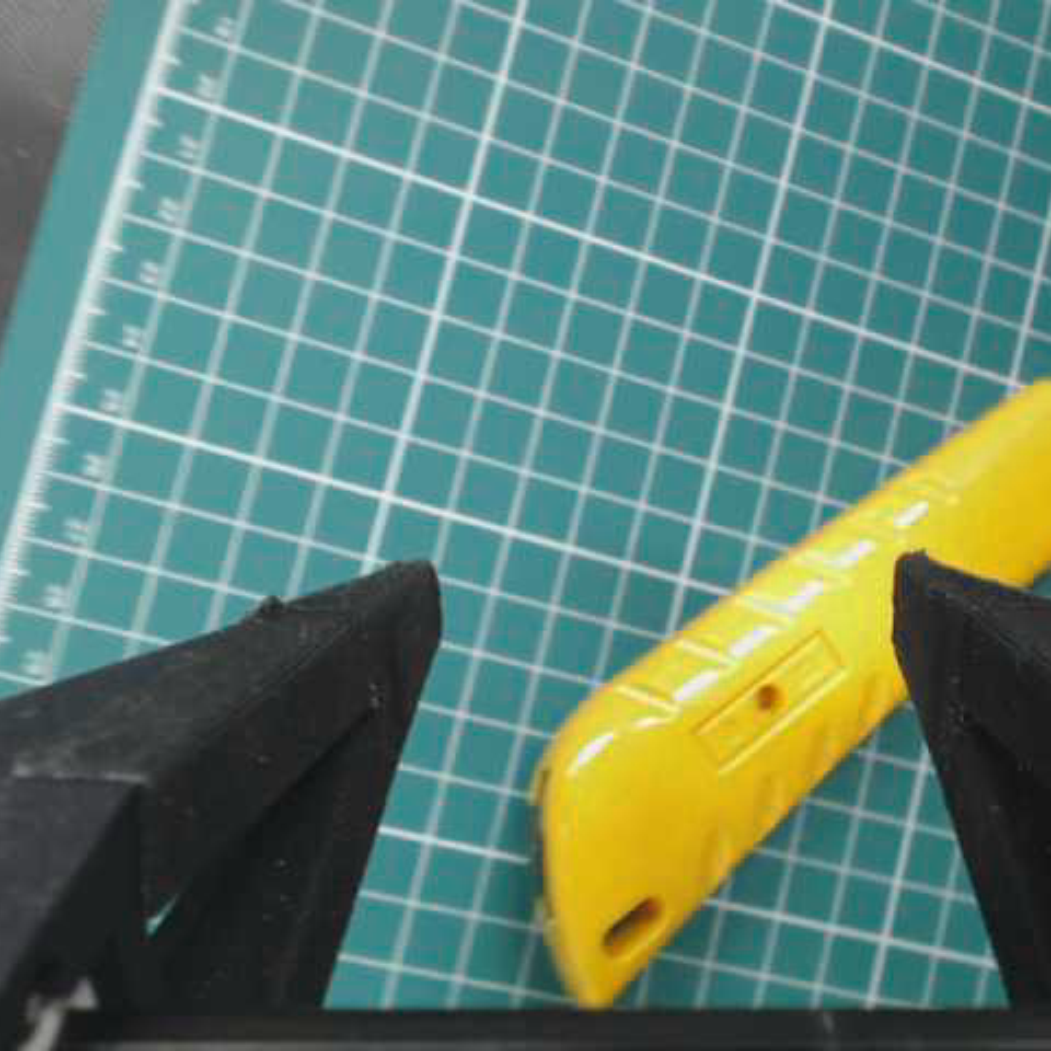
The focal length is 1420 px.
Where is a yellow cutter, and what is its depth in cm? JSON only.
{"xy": [824, 679], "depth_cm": 22.3}
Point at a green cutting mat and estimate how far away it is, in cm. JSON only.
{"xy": [495, 263], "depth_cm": 22.8}
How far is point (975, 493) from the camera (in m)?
0.234
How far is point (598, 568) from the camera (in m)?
0.232
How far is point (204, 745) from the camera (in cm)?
9.1
